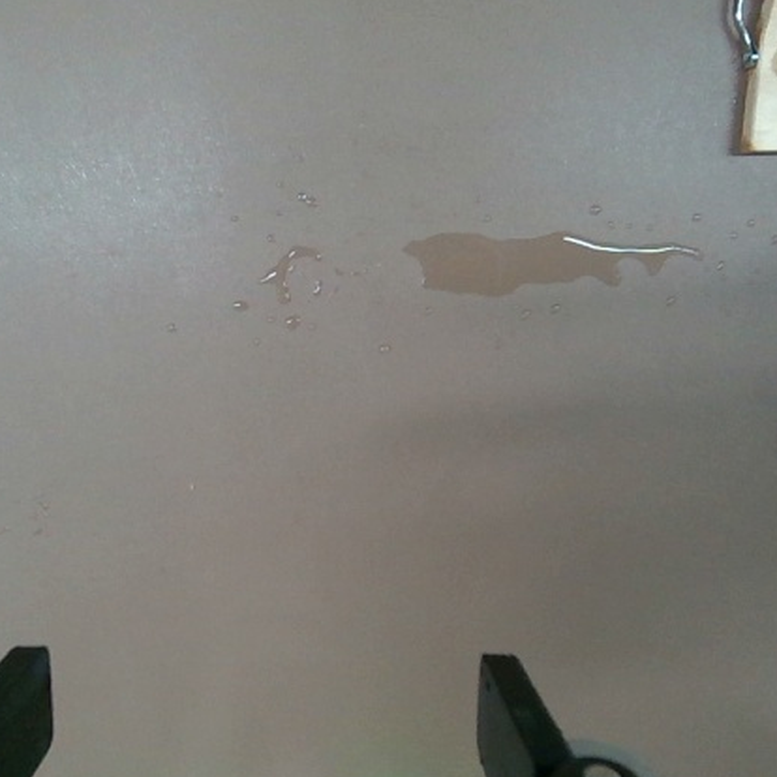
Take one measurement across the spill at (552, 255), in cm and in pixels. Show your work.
Real size: about 3.7 cm
Edges: (552, 233), (552, 282)
Apparent size = 282 - 233 = 49 px
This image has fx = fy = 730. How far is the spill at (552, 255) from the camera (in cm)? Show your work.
Distance = focal length * real size / apparent size = 730 * 3.7 / 49 = 55.1 cm
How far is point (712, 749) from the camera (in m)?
0.676
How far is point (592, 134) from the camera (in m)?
0.542
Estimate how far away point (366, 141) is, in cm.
54.5
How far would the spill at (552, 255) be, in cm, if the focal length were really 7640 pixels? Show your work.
Distance = focal length * real size / apparent size = 7640 * 3.7 / 49 = 576.9 cm
